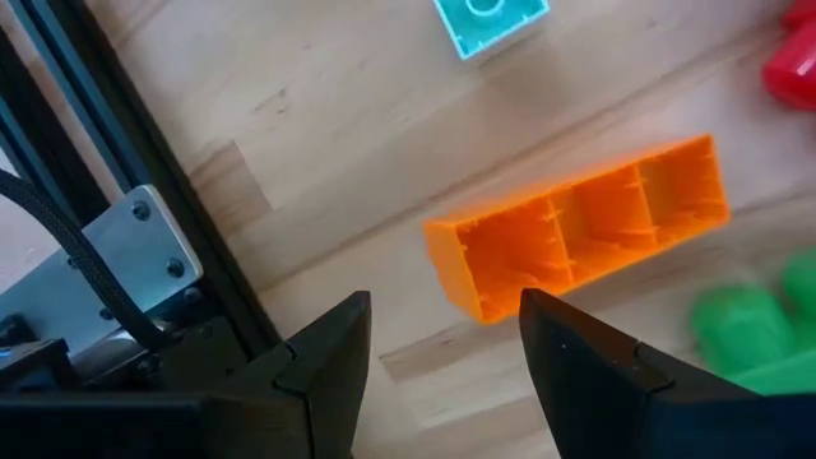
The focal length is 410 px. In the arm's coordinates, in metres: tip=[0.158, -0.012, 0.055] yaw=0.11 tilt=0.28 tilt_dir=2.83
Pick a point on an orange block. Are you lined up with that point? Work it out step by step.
Orange block: at (548, 240)
Going straight down, the gripper lands at: (459, 281)
Offset right in the picture ~ 0.026 m
Offset up in the picture ~ 0.012 m
Picture right, in the arm's axes = (cos(yaw), sin(yaw)) = (cos(0.11), sin(0.11)) = (0.994, 0.110)
Picture up, in the arm's axes = (-sin(yaw), cos(yaw)) = (-0.110, 0.994)
Move = offset right * picture right + offset up * picture up = 0.026 * (0.994, 0.110) + 0.012 * (-0.110, 0.994) = (0.025, 0.015) m
Goal = tip + move = (0.158, -0.012) + (0.025, 0.015) = (0.183, 0.003) m
Length of the move = sqrt(0.025**2 + 0.015**2) = 0.029 m
Lined up (within 0.02 m)? 0.029 >= 0.02, so no
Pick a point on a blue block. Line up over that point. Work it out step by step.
Blue block: at (482, 21)
Going straight down, the gripper lands at: (459, 281)
Offset right in the picture ~ 0.001 m
Offset up in the picture ~ 0.081 m
Picture right, in the arm's axes = (cos(yaw), sin(yaw)) = (cos(0.11), sin(0.11)) = (0.994, 0.110)
Picture up, in the arm's axes = (-sin(yaw), cos(yaw)) = (-0.110, 0.994)
Move = offset right * picture right + offset up * picture up = 0.001 * (0.994, 0.110) + 0.081 * (-0.110, 0.994) = (-0.008, 0.081) m
Goal = tip + move = (0.158, -0.012) + (-0.008, 0.081) = (0.150, 0.069) m
Length of the move = sqrt((-0.008)**2 + 0.081**2) = 0.081 m
Already lined up (within 0.02 m)? 0.081 >= 0.02, so no
